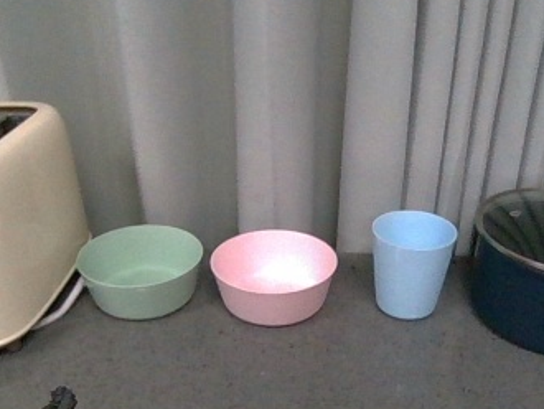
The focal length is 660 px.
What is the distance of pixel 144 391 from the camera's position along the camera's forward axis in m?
0.509

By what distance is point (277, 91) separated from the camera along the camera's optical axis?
0.630 m

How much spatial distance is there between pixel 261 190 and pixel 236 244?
0.066 metres

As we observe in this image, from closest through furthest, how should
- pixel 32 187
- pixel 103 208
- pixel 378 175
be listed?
pixel 32 187
pixel 378 175
pixel 103 208

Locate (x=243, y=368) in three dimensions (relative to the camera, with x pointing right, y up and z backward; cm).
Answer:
(-2.4, -13.6, -53.6)

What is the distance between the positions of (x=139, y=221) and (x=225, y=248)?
151 mm

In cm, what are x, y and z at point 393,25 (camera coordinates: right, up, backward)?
(10.7, 15.6, -59.4)

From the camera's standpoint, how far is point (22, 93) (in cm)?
65.7

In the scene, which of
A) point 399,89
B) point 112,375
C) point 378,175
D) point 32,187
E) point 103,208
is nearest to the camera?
point 112,375

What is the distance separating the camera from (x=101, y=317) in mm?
603

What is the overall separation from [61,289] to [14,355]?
9.3 centimetres

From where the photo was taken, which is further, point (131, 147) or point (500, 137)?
point (131, 147)

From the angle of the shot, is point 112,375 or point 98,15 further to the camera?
point 98,15

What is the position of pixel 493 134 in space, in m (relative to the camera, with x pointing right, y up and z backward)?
(0.218, 0.068, -0.650)

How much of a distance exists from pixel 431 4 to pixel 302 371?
336mm

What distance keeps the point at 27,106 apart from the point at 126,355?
263mm

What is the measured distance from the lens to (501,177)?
0.669 m

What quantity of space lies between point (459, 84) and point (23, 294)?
0.430 m

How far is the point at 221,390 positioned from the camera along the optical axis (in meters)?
0.510

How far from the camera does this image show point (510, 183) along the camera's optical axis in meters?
0.670

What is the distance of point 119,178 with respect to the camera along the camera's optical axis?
0.730m

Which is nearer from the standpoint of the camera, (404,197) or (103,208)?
(404,197)

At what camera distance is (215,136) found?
694mm
